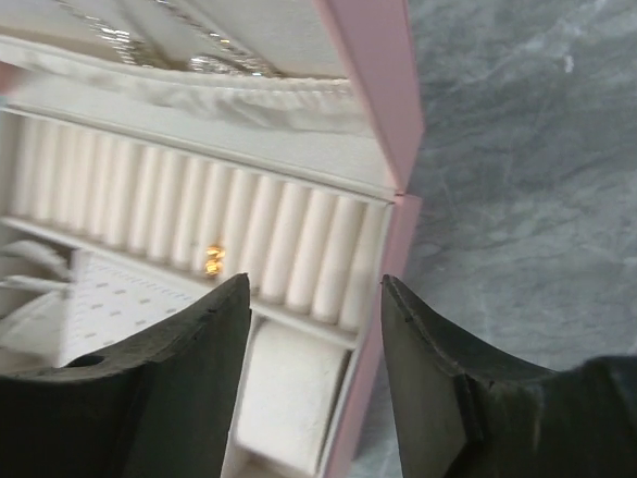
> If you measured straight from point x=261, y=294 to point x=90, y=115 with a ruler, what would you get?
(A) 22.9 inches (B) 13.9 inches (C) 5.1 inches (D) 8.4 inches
C
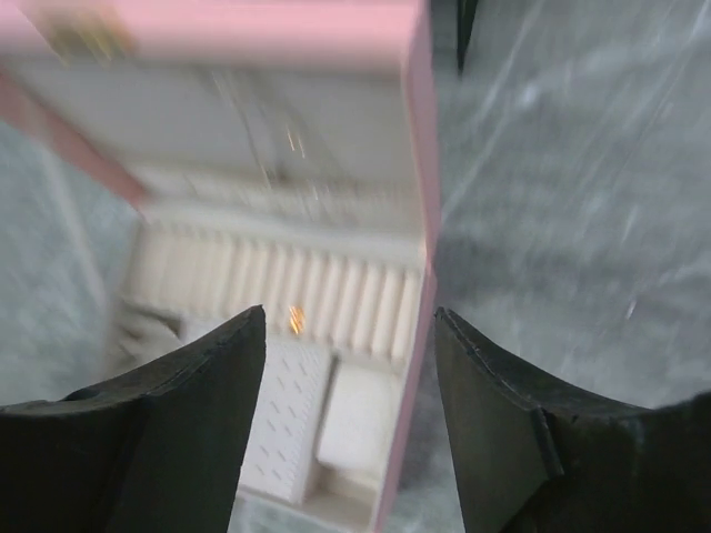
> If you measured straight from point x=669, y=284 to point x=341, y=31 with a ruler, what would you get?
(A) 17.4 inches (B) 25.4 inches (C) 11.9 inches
C
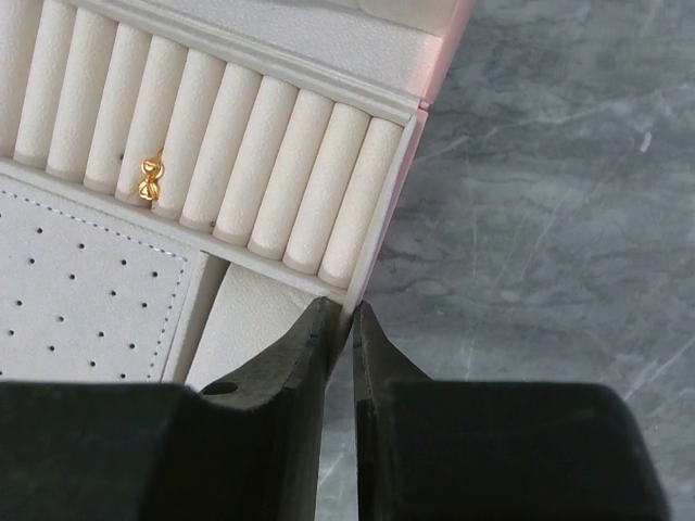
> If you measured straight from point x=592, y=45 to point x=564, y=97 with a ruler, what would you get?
1.0 inches
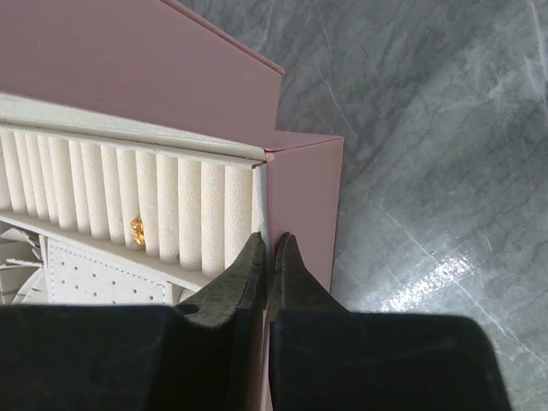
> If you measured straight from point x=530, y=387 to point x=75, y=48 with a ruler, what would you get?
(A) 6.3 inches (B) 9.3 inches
B
